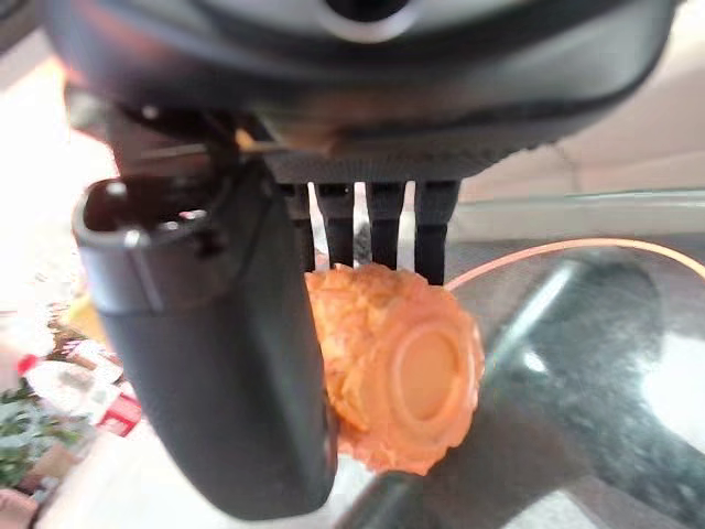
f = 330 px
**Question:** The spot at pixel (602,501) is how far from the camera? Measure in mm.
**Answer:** 142 millimeters.

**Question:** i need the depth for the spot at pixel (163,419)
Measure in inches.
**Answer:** 2.5 inches.

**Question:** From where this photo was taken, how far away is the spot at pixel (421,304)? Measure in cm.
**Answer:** 12.4 centimeters.

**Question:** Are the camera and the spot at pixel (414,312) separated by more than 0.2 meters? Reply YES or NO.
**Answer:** NO.

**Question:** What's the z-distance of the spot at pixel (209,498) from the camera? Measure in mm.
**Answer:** 74 millimeters.

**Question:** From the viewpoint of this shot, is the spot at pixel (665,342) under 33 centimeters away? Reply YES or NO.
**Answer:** YES.

